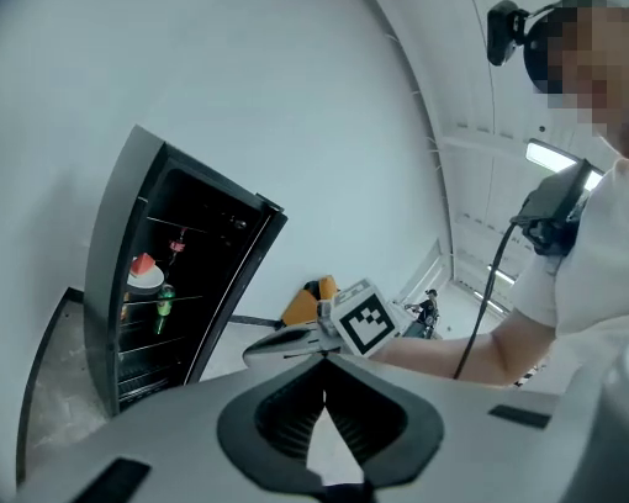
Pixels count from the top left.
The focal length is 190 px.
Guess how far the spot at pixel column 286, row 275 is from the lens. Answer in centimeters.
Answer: 157.4 cm
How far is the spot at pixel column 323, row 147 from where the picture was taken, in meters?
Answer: 1.202 m
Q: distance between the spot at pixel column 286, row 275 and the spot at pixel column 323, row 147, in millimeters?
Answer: 1040 mm
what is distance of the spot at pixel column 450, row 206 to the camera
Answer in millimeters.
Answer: 2545 mm
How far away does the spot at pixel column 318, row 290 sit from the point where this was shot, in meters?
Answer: 1.723 m
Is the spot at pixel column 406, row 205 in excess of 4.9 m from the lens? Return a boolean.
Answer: false
